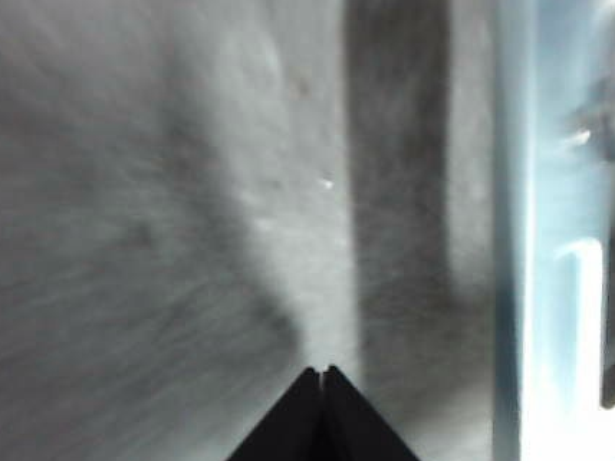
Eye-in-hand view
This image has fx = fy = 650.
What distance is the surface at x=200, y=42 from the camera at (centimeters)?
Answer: 11.2 centimeters
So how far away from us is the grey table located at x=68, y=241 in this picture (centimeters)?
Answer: 10.1 centimeters
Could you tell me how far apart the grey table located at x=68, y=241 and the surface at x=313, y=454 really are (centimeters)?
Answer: 5.0 centimeters
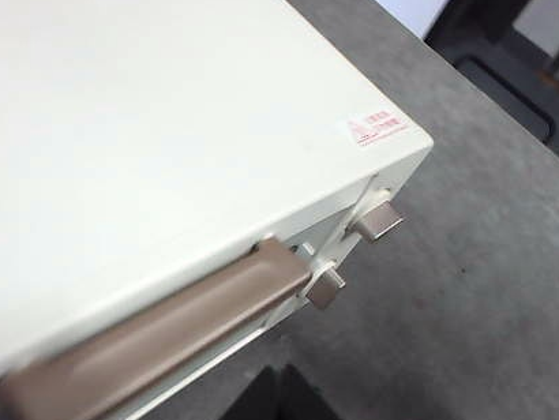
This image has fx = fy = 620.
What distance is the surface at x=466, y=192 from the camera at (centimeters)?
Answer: 76.3 centimeters
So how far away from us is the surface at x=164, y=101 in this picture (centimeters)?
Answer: 29.7 centimeters
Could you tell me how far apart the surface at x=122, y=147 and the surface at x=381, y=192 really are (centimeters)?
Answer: 17.3 centimeters
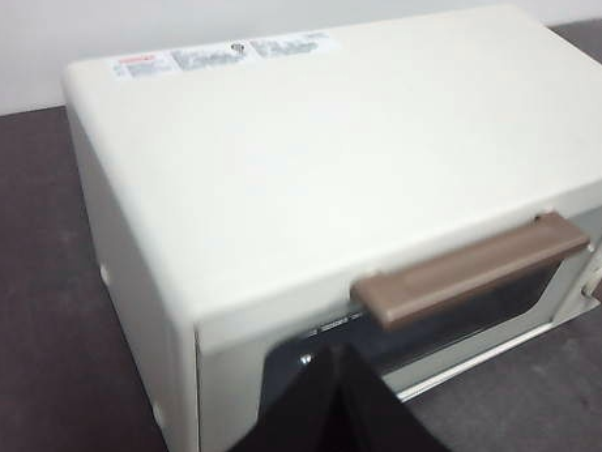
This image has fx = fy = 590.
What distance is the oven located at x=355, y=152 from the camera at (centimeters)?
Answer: 32.3 centimeters
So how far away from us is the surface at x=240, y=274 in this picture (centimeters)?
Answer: 25.2 centimeters
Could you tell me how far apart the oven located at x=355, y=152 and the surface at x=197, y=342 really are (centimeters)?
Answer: 13.3 centimeters
